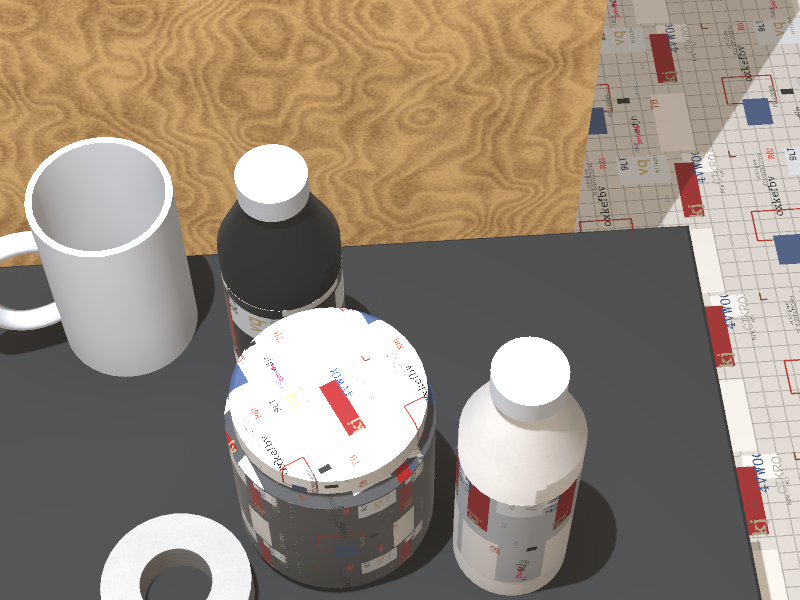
Input: In this picture, how far from the camera is the bottle at pixel <276, 245> (inches)? No need to be exact.
Output: The camera is separated from the bottle at pixel <276, 245> by 28in.
Input: Which is nearest the camera out of the surface at <150, 344> and the jar at pixel <332, 446>?
Output: In this photo, of the surface at <150, 344> and the jar at pixel <332, 446>, the one closer to the camera is the jar at pixel <332, 446>.
Input: Checking: how far is the bottle at pixel <276, 245> from the jar at pixel <332, 446> (inches)? No need to be exact.
Output: The distance separating the bottle at pixel <276, 245> and the jar at pixel <332, 446> is roughly 3in.
Input: For this image, determine the depth of the surface at <274, 525>. I need it in inches. No need to be exact.
Output: The surface at <274, 525> appears at a camera distance of 28in.
Input: farther from camera: the surface at <80, 348> than the surface at <347, 489>?
Output: yep
